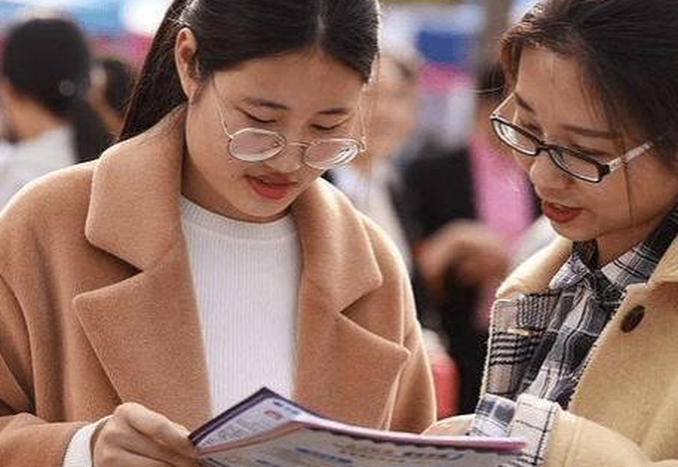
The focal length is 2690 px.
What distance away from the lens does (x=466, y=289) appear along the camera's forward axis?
912 centimetres

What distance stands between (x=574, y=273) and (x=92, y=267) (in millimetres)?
754

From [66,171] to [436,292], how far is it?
16.0ft

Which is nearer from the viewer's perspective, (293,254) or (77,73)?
(293,254)

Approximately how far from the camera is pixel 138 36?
19947 mm

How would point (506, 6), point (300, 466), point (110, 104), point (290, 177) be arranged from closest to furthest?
point (300, 466), point (290, 177), point (110, 104), point (506, 6)

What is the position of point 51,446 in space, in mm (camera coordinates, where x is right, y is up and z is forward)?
(-419, -311, 3913)

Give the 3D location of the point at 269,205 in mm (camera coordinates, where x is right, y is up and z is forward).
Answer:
(-110, 44, 4233)

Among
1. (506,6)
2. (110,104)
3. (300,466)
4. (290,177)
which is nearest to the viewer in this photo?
(300,466)

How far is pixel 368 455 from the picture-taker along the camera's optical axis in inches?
134

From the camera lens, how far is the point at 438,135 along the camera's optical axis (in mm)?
30318

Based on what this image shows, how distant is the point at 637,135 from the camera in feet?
12.5

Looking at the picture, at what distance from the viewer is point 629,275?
13.2 feet

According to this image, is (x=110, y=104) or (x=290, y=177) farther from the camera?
(x=110, y=104)

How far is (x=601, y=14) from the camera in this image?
3860 millimetres

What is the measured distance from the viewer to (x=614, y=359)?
3845 mm

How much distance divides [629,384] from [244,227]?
0.84 m

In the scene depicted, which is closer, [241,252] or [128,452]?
[128,452]

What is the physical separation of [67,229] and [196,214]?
30 centimetres

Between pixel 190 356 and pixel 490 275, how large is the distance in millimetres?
4772

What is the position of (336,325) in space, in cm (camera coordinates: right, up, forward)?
(0, -15, 433)

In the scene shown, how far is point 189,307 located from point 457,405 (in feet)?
13.4

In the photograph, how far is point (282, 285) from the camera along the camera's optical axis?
4.43m
